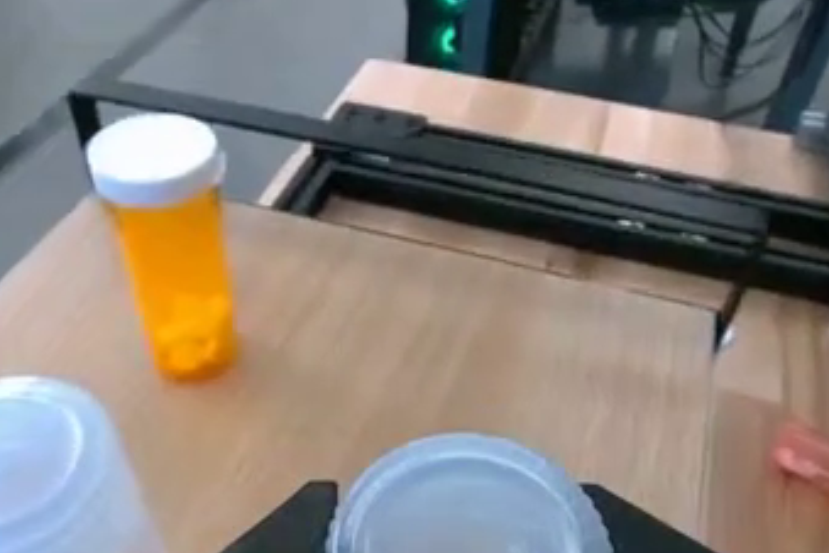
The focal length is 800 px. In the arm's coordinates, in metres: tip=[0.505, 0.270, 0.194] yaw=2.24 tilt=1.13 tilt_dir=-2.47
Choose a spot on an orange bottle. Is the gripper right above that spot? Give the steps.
Orange bottle: at (167, 248)
Going straight down, the gripper lands at: (467, 524)
Offset right in the picture ≈ -0.061 m
Offset up in the picture ≈ 0.081 m
Picture right, in the arm's axes = (cos(yaw), sin(yaw)) = (cos(2.24), sin(2.24)) = (-0.620, 0.784)
Picture up, in the arm's axes = (-sin(yaw), cos(yaw)) = (-0.784, -0.620)
Move = offset right × picture right + offset up × picture up = -0.061 × (-0.620, 0.784) + 0.081 × (-0.784, -0.620) = (-0.026, -0.098) m
Target = tip + move = (0.505, 0.270) + (-0.026, -0.098) = (0.479, 0.172) m
Length of the move = √((-0.026)² + (-0.098)²) = 0.101 m
Lined up (within 0.02 m)? 0.101 ≥ 0.02, so no
